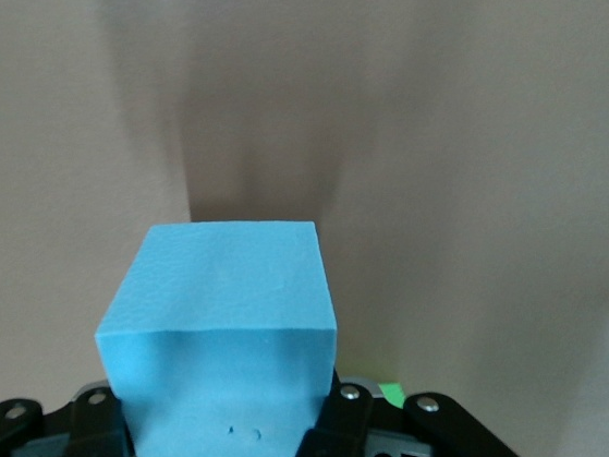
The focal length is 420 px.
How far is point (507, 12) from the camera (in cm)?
16.9
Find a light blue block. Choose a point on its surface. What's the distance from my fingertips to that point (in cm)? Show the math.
Where the fingertips would meet: at (235, 353), depth ≈ 16.4 cm
Light blue block: at (215, 335), depth ≈ 9.9 cm
Ahead = object depth - fingertip depth = 9.9 - 16.4 = -6.5 cm
Right of the fingertips ≈ 0.0 cm
Down from the fingertips ≈ -2.8 cm
Distance = √(ahead² + right² + down²) = √((-6.5)² + 0.0² + (-2.8)²) = 7.1 cm
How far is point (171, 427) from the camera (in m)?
0.111
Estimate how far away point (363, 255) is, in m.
0.212
